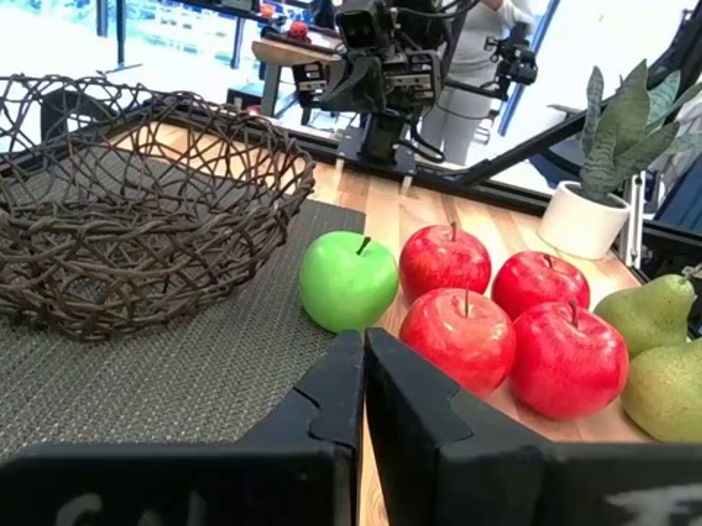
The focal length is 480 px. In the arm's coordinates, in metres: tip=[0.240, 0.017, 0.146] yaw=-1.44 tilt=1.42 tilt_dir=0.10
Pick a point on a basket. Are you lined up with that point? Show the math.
Basket: at (87, 199)
Where the gripper would land if lowered vertically: below the picture
Offset right in the picture ≈ -0.213 m
Offset up in the picture ≈ 0.356 m
Picture right, in the arm's axes = (cos(yaw), sin(yaw)) = (cos(-1.44), sin(-1.44)) = (0.130, -0.991)
Picture up, in the arm's axes = (-sin(yaw), cos(yaw)) = (0.991, 0.130)
Move = offset right · picture right + offset up · picture up = -0.213 · (0.130, -0.991) + 0.356 · (0.991, 0.130) = (0.325, 0.257) m
New position = tip + move = (0.240, 0.017) + (0.325, 0.257) = (0.565, 0.274) m
Distance to move = √(0.325² + 0.257²) = 0.414 m
Lined up (within 0.02 m)? 0.414 ≥ 0.02, so no
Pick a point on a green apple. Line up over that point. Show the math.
Green apple: at (347, 268)
Where the gripper would land if lowered vertically: below the picture
Offset right in the picture ≈ 0.032 m
Offset up in the picture ≈ 0.223 m
Picture right, in the arm's axes = (cos(yaw), sin(yaw)) = (cos(-1.44), sin(-1.44)) = (0.130, -0.991)
Picture up, in the arm's axes = (-sin(yaw), cos(yaw)) = (0.991, 0.130)
Move = offset right · picture right + offset up · picture up = 0.032 · (0.130, -0.991) + 0.223 · (0.991, 0.130) = (0.225, -0.003) m
New position = tip + move = (0.240, 0.017) + (0.225, -0.003) = (0.465, 0.014) m
Distance to move = √(0.225² + (-0.003)²) = 0.225 m
Lined up to begin with (within 0.02 m)? 0.225 ≥ 0.02, so no
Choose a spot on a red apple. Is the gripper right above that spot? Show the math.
Red apple: at (457, 330)
Where the gripper would land if lowered vertically: below the picture
Offset right in the picture ≈ 0.103 m
Offset up in the picture ≈ 0.164 m
Picture right, in the arm's axes = (cos(yaw), sin(yaw)) = (cos(-1.44), sin(-1.44)) = (0.130, -0.991)
Picture up, in the arm's axes = (-sin(yaw), cos(yaw)) = (0.991, 0.130)
Move = offset right · picture right + offset up · picture up = 0.103 · (0.130, -0.991) + 0.164 · (0.991, 0.130) = (0.176, -0.081) m
New position = tip + move = (0.240, 0.017) + (0.176, -0.081) = (0.416, -0.064) m
Distance to move = √(0.176² + (-0.081)²) = 0.194 m
Lined up (within 0.02 m)? 0.194 ≥ 0.02, so no
